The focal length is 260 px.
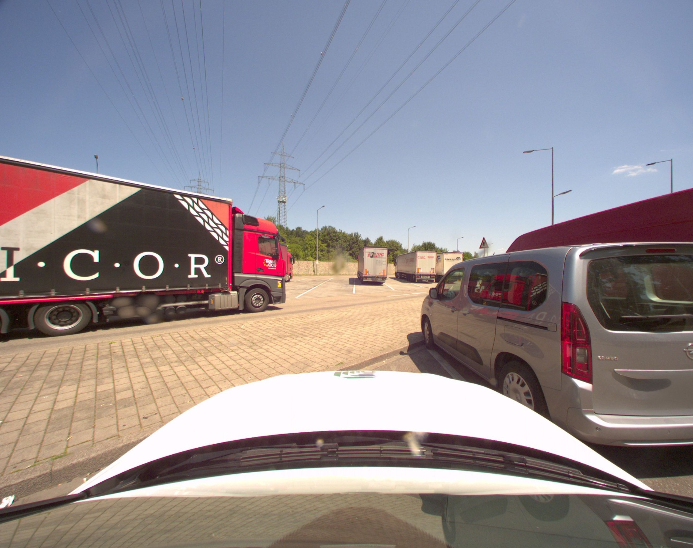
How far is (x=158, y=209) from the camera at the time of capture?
7.59 m

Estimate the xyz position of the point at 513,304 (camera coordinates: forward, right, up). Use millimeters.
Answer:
(2551, 1598, -306)

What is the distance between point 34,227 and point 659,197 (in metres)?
11.6

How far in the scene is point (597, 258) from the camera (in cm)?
209

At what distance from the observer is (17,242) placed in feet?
18.8

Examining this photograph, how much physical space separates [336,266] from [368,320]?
45352 mm

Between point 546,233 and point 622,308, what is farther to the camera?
point 546,233

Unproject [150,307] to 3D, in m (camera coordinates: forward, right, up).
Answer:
(7.55, -5.84, -1.01)

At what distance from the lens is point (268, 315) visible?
359 inches

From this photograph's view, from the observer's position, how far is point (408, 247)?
68.7m

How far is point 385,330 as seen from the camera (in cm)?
641

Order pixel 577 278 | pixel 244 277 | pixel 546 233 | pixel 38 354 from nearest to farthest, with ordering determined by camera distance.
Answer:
pixel 577 278 < pixel 38 354 < pixel 546 233 < pixel 244 277

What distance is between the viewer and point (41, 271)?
5973 mm

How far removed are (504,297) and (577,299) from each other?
76cm

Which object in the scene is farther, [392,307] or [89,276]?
[392,307]

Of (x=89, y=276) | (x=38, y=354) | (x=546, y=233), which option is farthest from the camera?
(x=89, y=276)

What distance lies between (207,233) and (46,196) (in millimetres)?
3471

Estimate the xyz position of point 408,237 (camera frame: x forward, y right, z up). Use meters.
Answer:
(68.88, 15.32, 9.24)

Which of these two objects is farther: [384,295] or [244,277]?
[384,295]

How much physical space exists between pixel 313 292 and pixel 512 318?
16.9 m

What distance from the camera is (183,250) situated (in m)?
8.00

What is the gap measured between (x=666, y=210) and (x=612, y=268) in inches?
92.0

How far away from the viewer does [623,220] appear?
12.8ft
